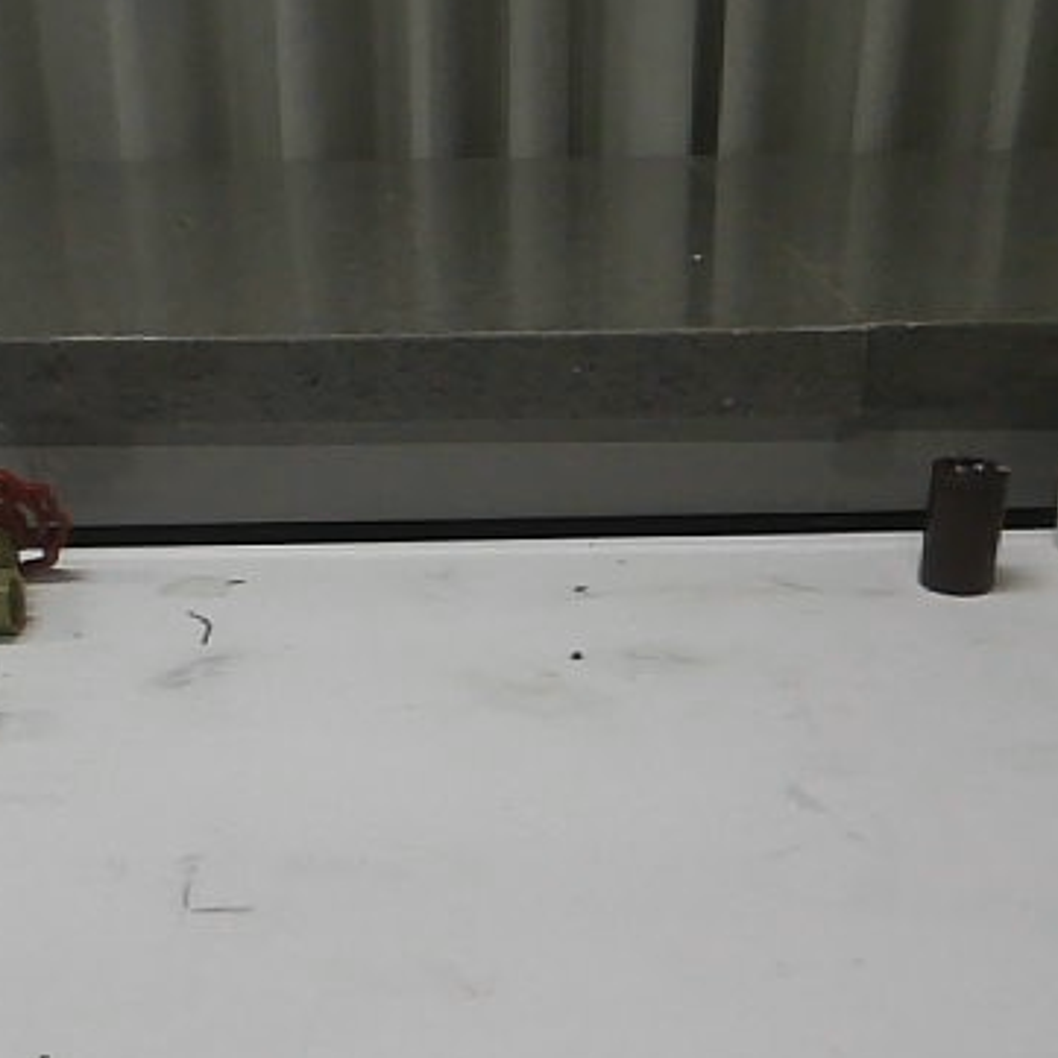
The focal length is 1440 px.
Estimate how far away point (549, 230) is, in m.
1.238
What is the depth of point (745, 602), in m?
0.595
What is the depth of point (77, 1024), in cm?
36.0
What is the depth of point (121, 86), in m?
1.204
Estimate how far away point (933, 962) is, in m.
0.380
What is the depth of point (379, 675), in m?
0.540
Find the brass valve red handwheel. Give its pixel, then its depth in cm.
(1, 523), 60.0 cm
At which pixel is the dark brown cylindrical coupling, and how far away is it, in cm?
(962, 496), 57.6 cm
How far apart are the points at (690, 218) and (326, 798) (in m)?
0.933
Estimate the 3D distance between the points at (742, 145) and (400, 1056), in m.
1.038
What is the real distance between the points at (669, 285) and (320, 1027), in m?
1.005
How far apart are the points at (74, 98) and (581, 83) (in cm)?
45.0
